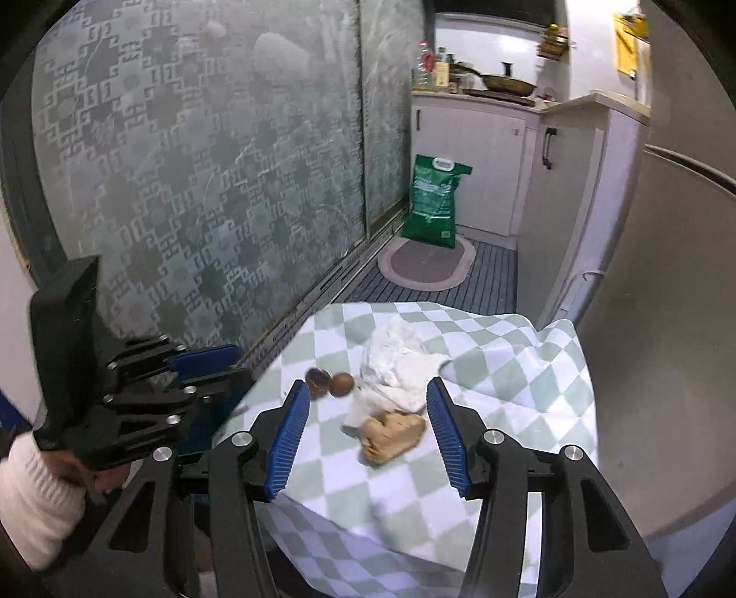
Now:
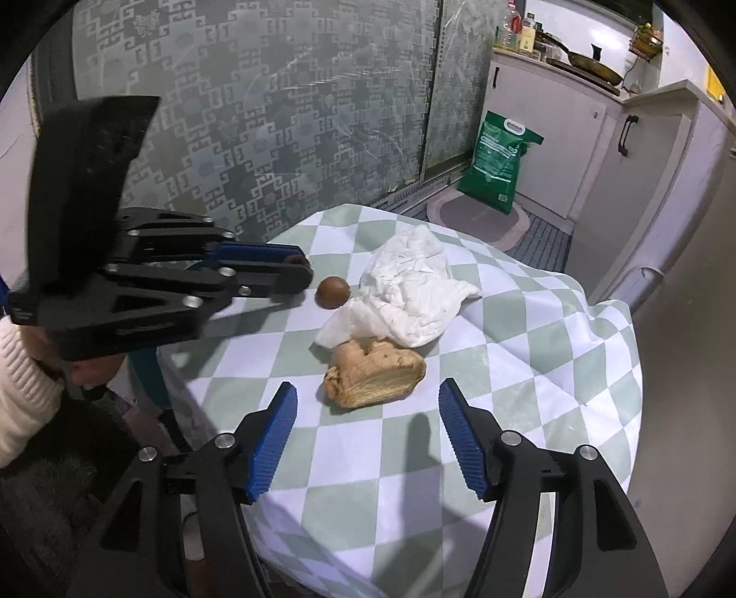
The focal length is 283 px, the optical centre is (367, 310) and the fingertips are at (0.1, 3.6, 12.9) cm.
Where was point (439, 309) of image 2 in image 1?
[424, 380]
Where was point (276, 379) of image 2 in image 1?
[326, 456]
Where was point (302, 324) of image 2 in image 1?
[329, 414]
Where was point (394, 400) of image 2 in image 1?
[411, 449]
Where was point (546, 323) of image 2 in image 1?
[503, 364]
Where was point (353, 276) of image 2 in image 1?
[353, 368]
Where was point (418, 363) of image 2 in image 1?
[421, 421]
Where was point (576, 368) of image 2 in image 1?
[532, 389]
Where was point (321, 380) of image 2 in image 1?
[358, 449]
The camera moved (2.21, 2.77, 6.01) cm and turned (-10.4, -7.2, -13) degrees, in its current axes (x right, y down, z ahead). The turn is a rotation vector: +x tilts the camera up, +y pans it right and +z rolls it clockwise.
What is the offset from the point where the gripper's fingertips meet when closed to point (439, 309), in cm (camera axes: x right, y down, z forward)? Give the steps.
In image 1: (424, 380)
Lens distortion: too large to triangulate
Depth by eye: about 14.9 cm
Right of the camera = (x - centre x) * depth / focal length = (439 - 367) * 14.9 / 283 = 3.8 cm
Down from the camera = (y - centre y) * depth / focal length = (309 - 310) * 14.9 / 283 = -0.1 cm
Offset = (right, down, depth) - fingertips = (3.8, -0.1, 14.9) - (0.1, 3.6, 12.9) = (3.7, -3.7, 2.0) cm
Between the fingers? no
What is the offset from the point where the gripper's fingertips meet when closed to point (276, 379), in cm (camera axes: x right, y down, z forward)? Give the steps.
In image 1: (326, 456)
Lens distortion: large, but it has little effect on this depth
Corrected for the turn = (326, 456) rotated by (10.4, 7.2, 13) degrees = (340, 387)
Parallax in x = 340 - 276 = 64 px
Pixels from centre = 340 - 367 = -27 px
Depth = (focal length * move right - pixels from centre * move ahead) / parallax = (283 * 2.21 - (-27) * 6.01) / 64 = (625.43 - (-162.27)) / 64 = 787.7 / 64 = 12.3 cm
Right of the camera: about -4.2 cm
Down from the camera: about 3.2 cm
Offset = (right, down, depth) - fingertips = (-4.2, 3.2, 12.3) - (0.1, 3.6, 12.9) = (-4.3, -0.4, -0.6) cm
Between the fingers? maybe
